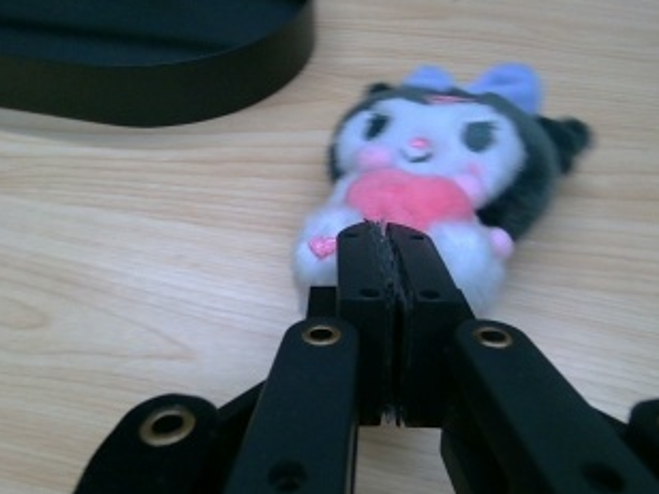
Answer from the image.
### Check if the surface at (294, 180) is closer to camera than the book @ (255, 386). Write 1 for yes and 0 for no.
I'd need a view that shows the book, and this one doesn't.

### Check whether the camera can see a plush toy. Write 1 for yes and 0 for no.
1

